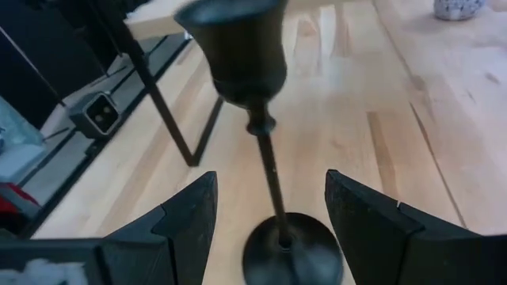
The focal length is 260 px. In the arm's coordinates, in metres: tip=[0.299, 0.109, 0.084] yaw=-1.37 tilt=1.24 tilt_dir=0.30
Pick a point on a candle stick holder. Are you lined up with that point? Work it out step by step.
Candle stick holder: pixel (265, 119)
Where the gripper would land, going straight down: (278, 187)
Offset right in the image ≈ 0.003 m
Offset up in the image ≈ 0.003 m
Image right, in the arm's axes = (cos(yaw), sin(yaw)) = (cos(-1.37), sin(-1.37)) = (0.199, -0.980)
Image up, in the arm's axes = (-sin(yaw), cos(yaw)) = (0.980, 0.199)
Move = offset right * image right + offset up * image up = 0.003 * (0.199, -0.980) + 0.003 * (0.980, 0.199) = (0.004, -0.002) m
Target = tip + move = (0.299, 0.109) + (0.004, -0.002) = (0.303, 0.107) m
Distance to move = sqrt(0.004^2 + (-0.002)^2) = 0.004 m
Lined up (within 0.02 m)? 0.004 < 0.02, so yes
